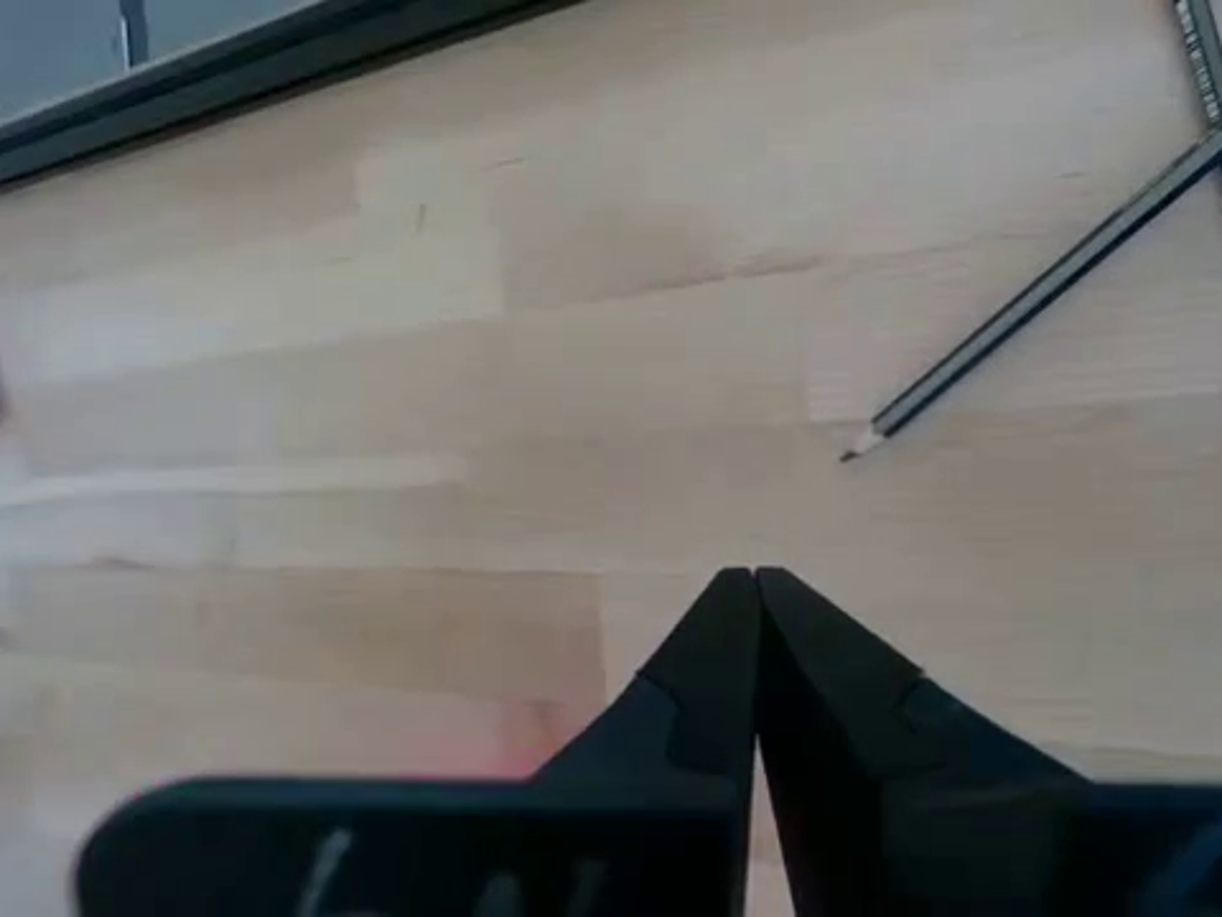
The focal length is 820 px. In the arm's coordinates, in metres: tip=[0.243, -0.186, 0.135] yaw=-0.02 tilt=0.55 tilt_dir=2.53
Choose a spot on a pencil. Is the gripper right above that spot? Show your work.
Pencil: pixel (1202, 39)
Spot straight below the gripper: (943, 491)
Offset right in the picture ≈ 0.061 m
Offset up in the picture ≈ 0.114 m
Picture right, in the arm's axes = (cos(yaw), sin(yaw)) = (cos(-0.02), sin(-0.02)) = (1.000, -0.020)
Picture up, in the arm's axes = (-sin(yaw), cos(yaw)) = (0.020, 1.000)
Move = offset right × picture right + offset up × picture up = 0.061 × (1.000, -0.020) + 0.114 × (0.020, 1.000) = (0.063, 0.113) m
Goal = tip + move = (0.243, -0.186) + (0.063, 0.113) = (0.306, -0.073) m
Length of the move = √(0.063² + 0.113²) = 0.129 m
Lined up (within 0.02 m)? 0.129 ≥ 0.02, so no
